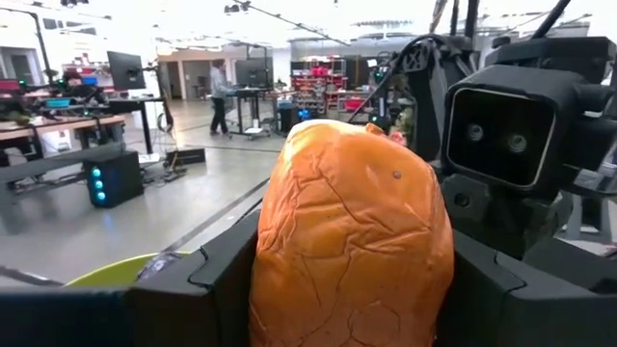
Question: Roughly how far is the spot at pixel 120,67 from the spot at pixel 440,249 in the actual scene (centimeters)? Format: JSON
Answer: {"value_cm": 461}

Question: How far into the scene is the spot at pixel 440,249, counting from the camera (centimeters)? Format: JSON
Answer: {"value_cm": 7}

Question: In the actual world, the spot at pixel 302,148 is how far from the spot at pixel 344,275 (centimeters)? Format: JSON
Answer: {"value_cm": 3}

Question: Depth of the spot at pixel 217,179 from the viewer (centimeters)? Format: JSON
Answer: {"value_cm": 408}

Question: Camera distance of the spot at pixel 120,67 (centimeters)? Format: JSON
Answer: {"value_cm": 380}

Question: For this image, determine the depth of the spot at pixel 115,128. Give it in centimeters. Format: JSON
Answer: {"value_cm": 355}

